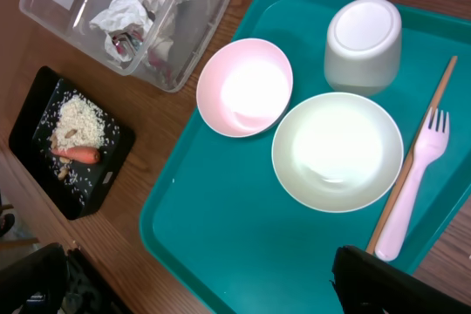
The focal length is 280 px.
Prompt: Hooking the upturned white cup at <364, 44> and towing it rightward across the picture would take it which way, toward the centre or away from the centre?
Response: Away from the centre

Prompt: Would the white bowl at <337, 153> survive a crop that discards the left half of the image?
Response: Yes

